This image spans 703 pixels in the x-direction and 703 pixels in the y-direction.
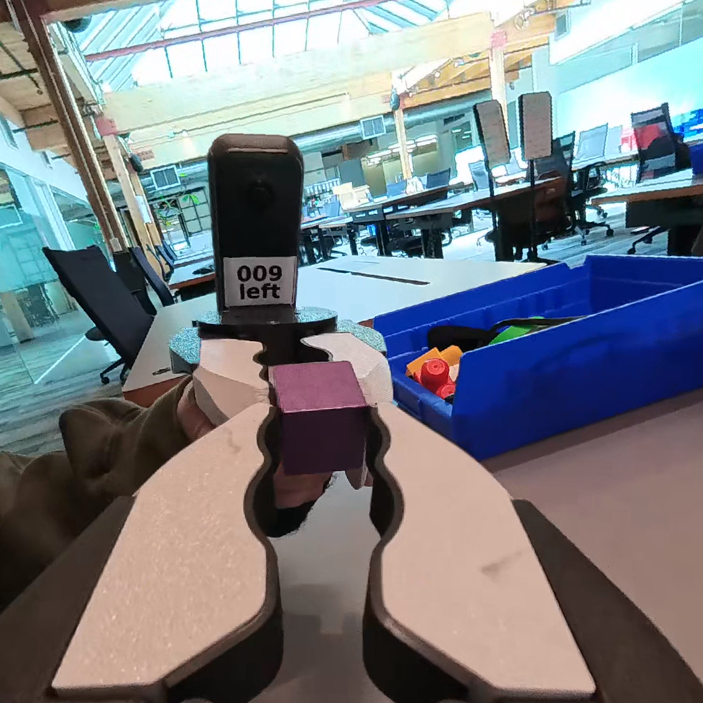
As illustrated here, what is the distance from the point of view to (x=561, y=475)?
0.385 m

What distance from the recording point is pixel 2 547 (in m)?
0.316

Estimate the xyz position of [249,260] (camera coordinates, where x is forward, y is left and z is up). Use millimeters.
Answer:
(271, 55, 43)

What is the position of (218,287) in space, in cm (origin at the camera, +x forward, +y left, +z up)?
(27.7, 7.3, 3.1)

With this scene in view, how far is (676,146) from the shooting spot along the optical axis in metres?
4.074

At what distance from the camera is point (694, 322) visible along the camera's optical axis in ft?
1.467

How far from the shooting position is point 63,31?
5024 mm

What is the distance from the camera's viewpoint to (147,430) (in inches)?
12.64

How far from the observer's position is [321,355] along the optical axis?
0.212 m

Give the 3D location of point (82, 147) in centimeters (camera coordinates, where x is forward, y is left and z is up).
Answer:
(482.8, 246.5, 177.8)

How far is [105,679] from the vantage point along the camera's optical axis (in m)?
0.055

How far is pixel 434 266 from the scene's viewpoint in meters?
1.219
